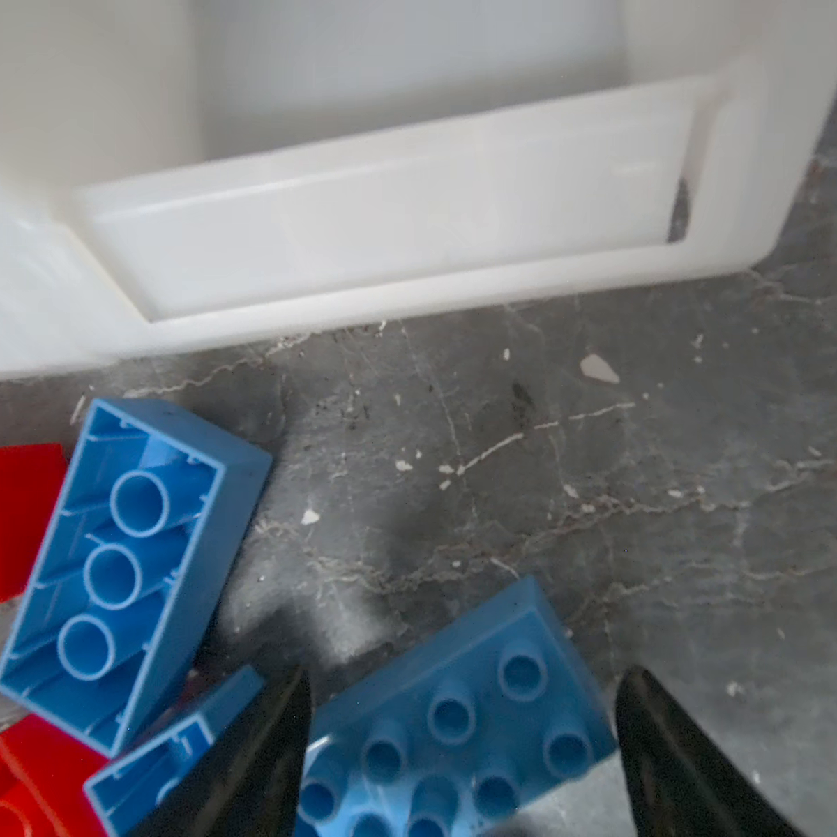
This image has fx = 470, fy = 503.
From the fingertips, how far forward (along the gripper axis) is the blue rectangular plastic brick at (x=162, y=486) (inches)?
0.7in from the fingertips.
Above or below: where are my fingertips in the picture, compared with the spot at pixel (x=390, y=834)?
In the picture, the fingertips are above the spot at pixel (x=390, y=834).
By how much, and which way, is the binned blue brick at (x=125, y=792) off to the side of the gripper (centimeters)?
Estimate: 7.3cm left.
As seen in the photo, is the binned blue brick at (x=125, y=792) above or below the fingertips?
The binned blue brick at (x=125, y=792) appears below the fingertips in the photo.
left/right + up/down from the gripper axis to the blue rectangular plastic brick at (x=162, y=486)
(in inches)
The gripper should go 2.4in left and 1.3in up.
